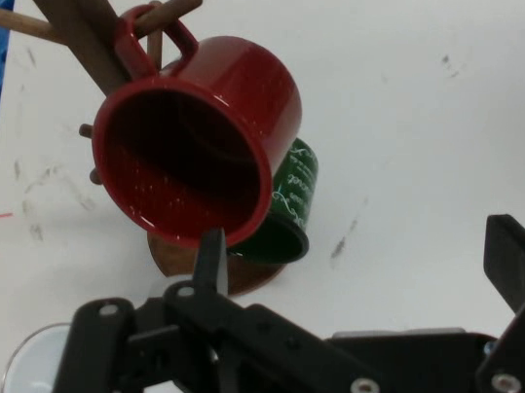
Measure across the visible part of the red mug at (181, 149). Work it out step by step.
Real size ~ 11.8 cm
Endpoints: (152, 233), (222, 36)
Size in pixels = sqrt((222 - 152)**2 + (233 - 36)**2) = 209 px
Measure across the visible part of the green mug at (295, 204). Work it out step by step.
Real size ~ 8.7 cm
Endpoints: (261, 262), (318, 167)
Size in pixels = sqrt((318 - 261)**2 + (262 - 167)**2) = 111 px
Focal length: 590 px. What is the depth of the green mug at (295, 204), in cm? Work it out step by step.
Distance from the camera = focal length * real size / size in pixels = 590 * 8.7 / 111 = 46.2 cm
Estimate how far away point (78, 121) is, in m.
0.629
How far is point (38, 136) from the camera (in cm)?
62.8
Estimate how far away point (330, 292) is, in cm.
49.7
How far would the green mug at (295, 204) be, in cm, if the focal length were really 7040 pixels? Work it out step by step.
Distance from the camera = focal length * real size / size in pixels = 7040 * 8.7 / 111 = 551.8 cm
